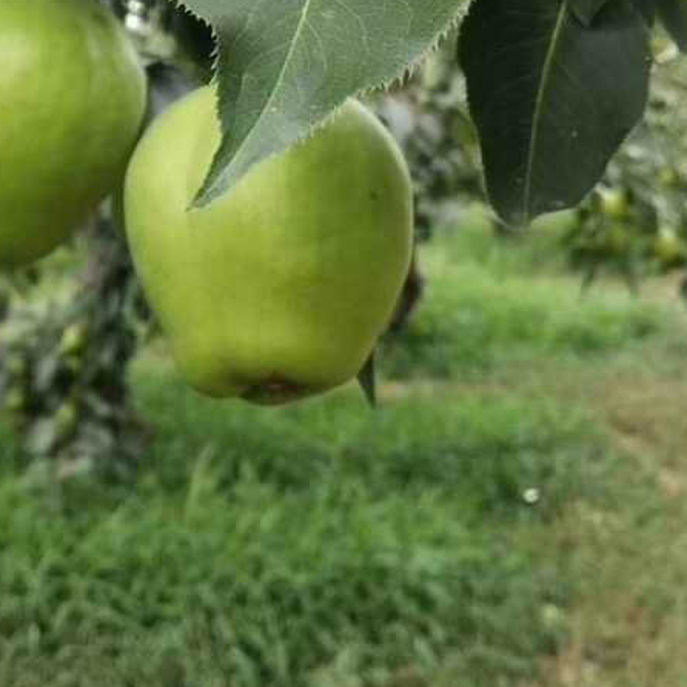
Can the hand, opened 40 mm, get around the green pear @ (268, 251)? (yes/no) No.
